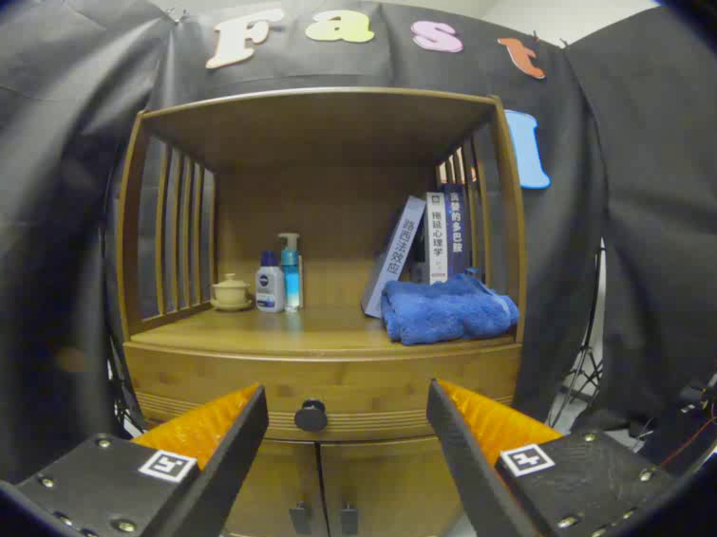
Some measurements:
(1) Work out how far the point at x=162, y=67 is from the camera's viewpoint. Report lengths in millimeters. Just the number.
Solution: 694
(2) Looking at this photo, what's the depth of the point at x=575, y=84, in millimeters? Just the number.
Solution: 857
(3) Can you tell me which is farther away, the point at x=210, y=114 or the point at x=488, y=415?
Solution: point at x=210, y=114
